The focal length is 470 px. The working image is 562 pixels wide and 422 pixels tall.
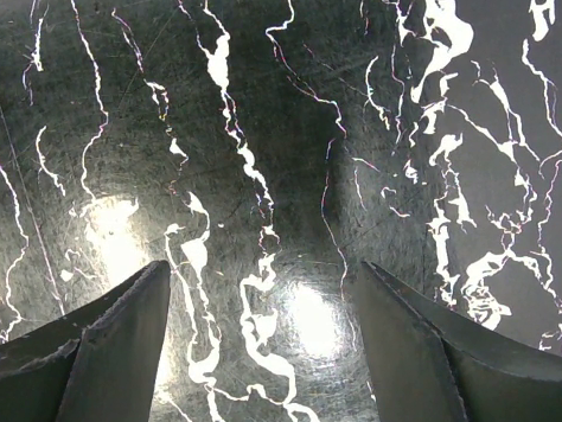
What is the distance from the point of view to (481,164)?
27.1 centimetres

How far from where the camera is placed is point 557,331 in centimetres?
29.2

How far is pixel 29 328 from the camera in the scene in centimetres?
28.0

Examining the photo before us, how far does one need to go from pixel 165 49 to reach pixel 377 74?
118 mm

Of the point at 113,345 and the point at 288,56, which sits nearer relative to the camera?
the point at 113,345

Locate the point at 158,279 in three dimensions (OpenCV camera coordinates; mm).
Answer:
(-36, 20, 136)

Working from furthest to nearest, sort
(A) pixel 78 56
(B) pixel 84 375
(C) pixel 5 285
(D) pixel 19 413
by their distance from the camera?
(C) pixel 5 285 > (A) pixel 78 56 > (B) pixel 84 375 > (D) pixel 19 413

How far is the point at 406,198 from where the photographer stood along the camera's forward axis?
27.3 centimetres

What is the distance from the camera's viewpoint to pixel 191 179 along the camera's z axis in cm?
26.6

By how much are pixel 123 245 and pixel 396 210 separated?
162 millimetres

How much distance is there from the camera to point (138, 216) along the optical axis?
269 millimetres

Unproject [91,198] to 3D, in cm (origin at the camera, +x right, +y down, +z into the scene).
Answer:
(-11.0, -0.7, 26.6)

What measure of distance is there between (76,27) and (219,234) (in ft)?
0.454

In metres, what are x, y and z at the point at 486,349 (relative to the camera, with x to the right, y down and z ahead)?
(0.035, 0.024, 0.080)

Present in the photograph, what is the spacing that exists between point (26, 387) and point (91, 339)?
24mm

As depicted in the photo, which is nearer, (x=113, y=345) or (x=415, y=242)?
(x=113, y=345)

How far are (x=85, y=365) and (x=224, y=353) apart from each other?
216 millimetres

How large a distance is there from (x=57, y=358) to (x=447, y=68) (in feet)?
0.815

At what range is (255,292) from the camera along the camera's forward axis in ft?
0.920

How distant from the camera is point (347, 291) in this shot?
282mm

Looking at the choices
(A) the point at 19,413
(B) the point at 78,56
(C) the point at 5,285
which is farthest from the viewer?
(C) the point at 5,285

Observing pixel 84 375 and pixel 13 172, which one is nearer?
pixel 84 375

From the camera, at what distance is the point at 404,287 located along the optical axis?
118mm
